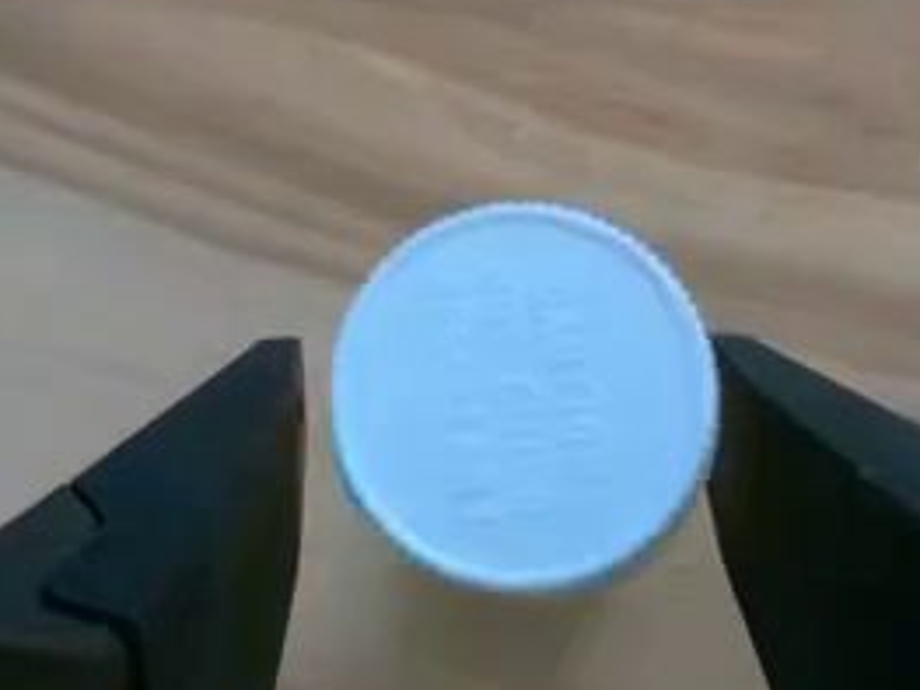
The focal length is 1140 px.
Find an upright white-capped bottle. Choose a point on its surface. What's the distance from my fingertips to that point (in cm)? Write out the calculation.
Where the fingertips would meet: at (519, 376), depth ≈ 10.9 cm
Upright white-capped bottle: at (519, 397), depth ≈ 8.2 cm
Forward = object depth - fingertip depth = 8.2 - 10.9 = -2.7 cm
Right of the fingertips ≈ -0.3 cm
Down from the fingertips ≈ -0.3 cm
Straight-line distance = √(forward² + right² + down²) = √((-2.7)² + (-0.3)² + (-0.3)²) = 2.7 cm
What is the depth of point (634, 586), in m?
0.13
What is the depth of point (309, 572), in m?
0.14
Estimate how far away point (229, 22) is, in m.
0.16
